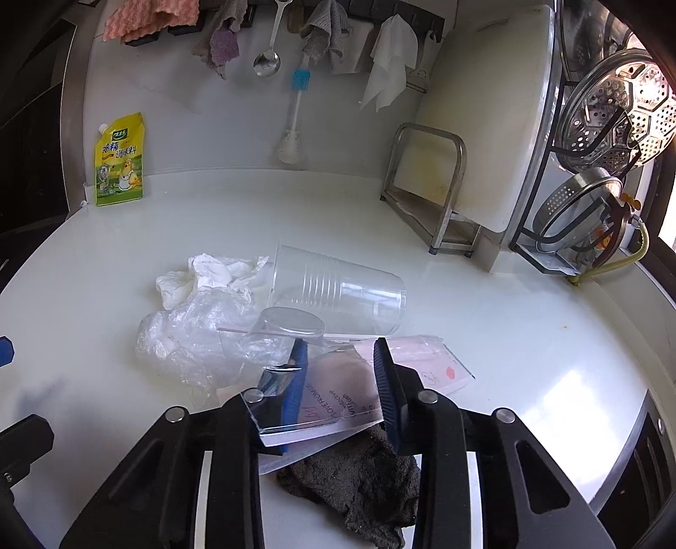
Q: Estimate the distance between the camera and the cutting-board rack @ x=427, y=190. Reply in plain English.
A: 14.1 inches or so.
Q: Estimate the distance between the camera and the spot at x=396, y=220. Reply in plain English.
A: 16.8 inches or so.
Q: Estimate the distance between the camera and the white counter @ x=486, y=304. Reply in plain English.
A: 10.7 inches or so.
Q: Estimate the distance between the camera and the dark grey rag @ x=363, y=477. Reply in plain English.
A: 4.3 inches or so.
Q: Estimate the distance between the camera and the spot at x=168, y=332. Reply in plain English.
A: 5.1 inches or so.
